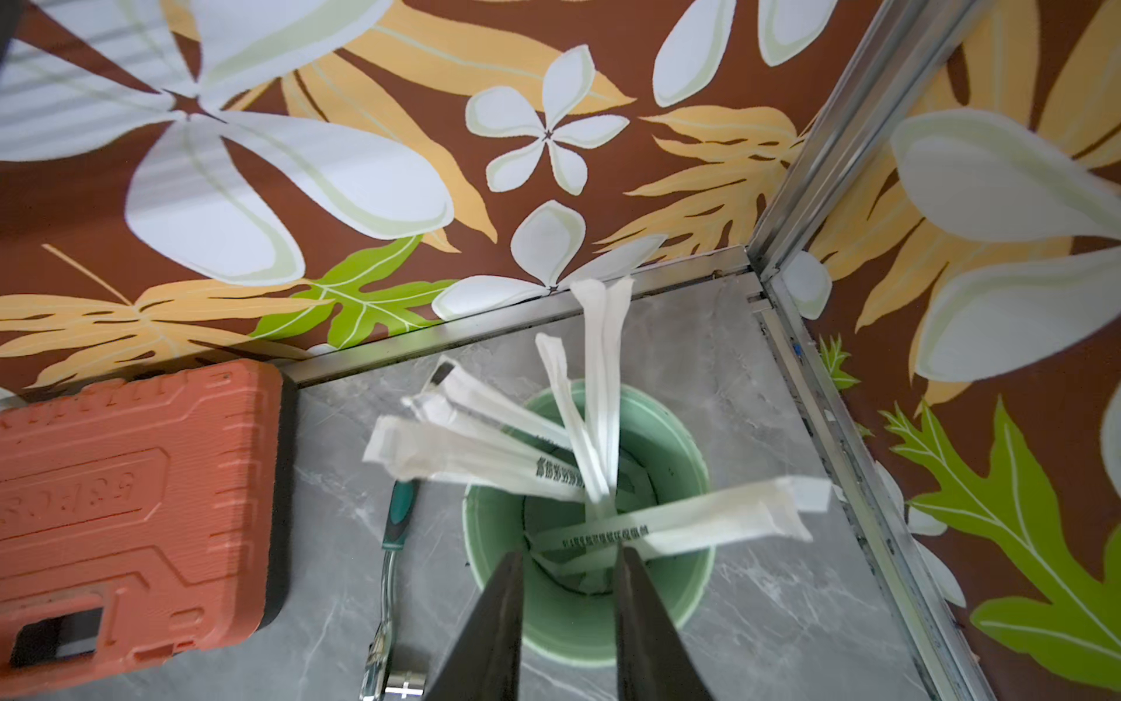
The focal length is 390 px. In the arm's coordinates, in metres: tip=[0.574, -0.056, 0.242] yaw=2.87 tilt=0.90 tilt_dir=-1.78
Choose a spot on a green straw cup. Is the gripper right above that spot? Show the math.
Green straw cup: at (570, 631)
Going straight down, the gripper lands at: (580, 555)
Offset right in the picture ≈ -0.002 m
Offset up in the picture ≈ -0.026 m
Picture right, in the arm's axes = (cos(yaw), sin(yaw)) = (cos(2.87), sin(2.87)) = (-0.963, 0.268)
Picture up, in the arm's axes = (-sin(yaw), cos(yaw)) = (-0.268, -0.963)
Move = offset right · picture right + offset up · picture up = -0.002 · (-0.963, 0.268) + (-0.026) · (-0.268, -0.963) = (0.009, 0.025) m
New position = tip + move = (0.574, -0.056) + (0.009, 0.025) = (0.583, -0.031) m
Distance to move = √(0.009² + 0.025²) = 0.027 m
Lined up (within 0.02 m)? 0.027 ≥ 0.02, so no
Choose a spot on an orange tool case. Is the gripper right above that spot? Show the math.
Orange tool case: at (146, 483)
Going straight down, the gripper lands at: (580, 555)
Offset right in the picture ≈ -0.312 m
Offset up in the picture ≈ 0.041 m
Picture right, in the arm's axes = (cos(yaw), sin(yaw)) = (cos(2.87), sin(2.87)) = (-0.963, 0.268)
Picture up, in the arm's axes = (-sin(yaw), cos(yaw)) = (-0.268, -0.963)
Move = offset right · picture right + offset up · picture up = -0.312 · (-0.963, 0.268) + 0.041 · (-0.268, -0.963) = (0.289, -0.123) m
New position = tip + move = (0.574, -0.056) + (0.289, -0.123) = (0.863, -0.179) m
Distance to move = √(0.289² + (-0.123)²) = 0.314 m
Lined up (within 0.02 m)? 0.314 ≥ 0.02, so no
